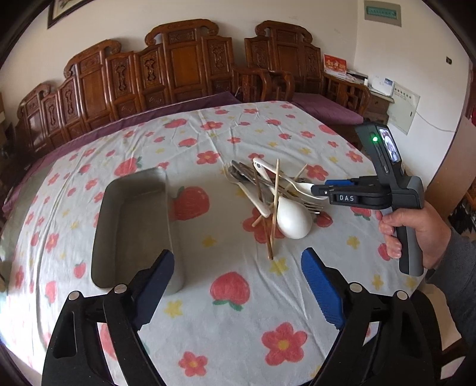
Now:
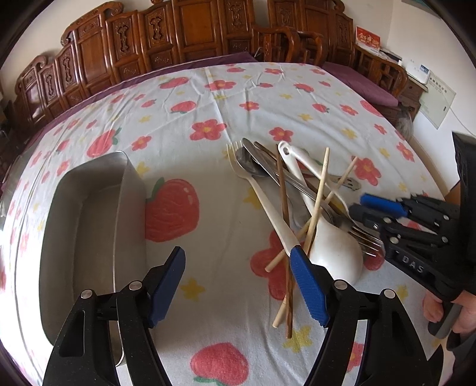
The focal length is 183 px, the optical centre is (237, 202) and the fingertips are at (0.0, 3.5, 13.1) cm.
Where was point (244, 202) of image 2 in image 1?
[236, 195]
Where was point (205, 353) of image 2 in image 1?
[220, 280]
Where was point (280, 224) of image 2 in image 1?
[259, 204]
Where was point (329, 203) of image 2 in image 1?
[287, 191]
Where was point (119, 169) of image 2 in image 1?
[156, 179]
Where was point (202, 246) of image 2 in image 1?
[213, 219]
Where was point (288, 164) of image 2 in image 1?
[260, 173]
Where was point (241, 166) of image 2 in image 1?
[232, 176]
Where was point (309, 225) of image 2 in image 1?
[274, 201]
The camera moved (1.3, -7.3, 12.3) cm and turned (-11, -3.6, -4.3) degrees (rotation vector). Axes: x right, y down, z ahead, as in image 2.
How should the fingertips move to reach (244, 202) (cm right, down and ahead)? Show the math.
Match in image 1: (236, 195)
Lens distortion: small
With the camera's turn undone = (236, 195) rotated by (11, 3.6, 4.3) degrees = (250, 159)
Shift in y = 159 - 202 = -43 px
Pixels from centre = 159 - 202 = -43 px
Depth = (focal length × move down - pixels from centre × move ahead) / shift = (183 × (-7.3) - (-43) × 12.3) / (-43) = (-1335.9 - (-528.9)) / (-43) = -807 / (-43) = 18.8 cm
Right of the camera = (x - centre x) × depth / focal length = (244 - 237) × 18.8 / 183 = 0.7 cm
Down from the camera = (y - centre y) × depth / focal length = (202 - 202) × 18.8 / 183 = 0.0 cm
From the fingertips = (right, down, depth) - fingertips = (0.7, 0.0, 18.8) - (0.0, 3.5, 13.1) = (0.7, -3.5, 5.7) cm
Would the fingertips close on that exact spot? no
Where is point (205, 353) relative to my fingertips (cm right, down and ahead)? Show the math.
Match in image 1: (220, 280)
Lens distortion: too large to triangulate
Depth by eye ≈ 11.4 cm
Right of the camera ≈ -2.8 cm
Down from the camera ≈ 12.8 cm
From the fingertips = (right, down, depth) - fingertips = (-2.8, 12.8, 11.4) - (0.0, 3.5, 13.1) = (-2.8, 9.3, -1.7) cm
Would the fingertips close on that exact spot? no
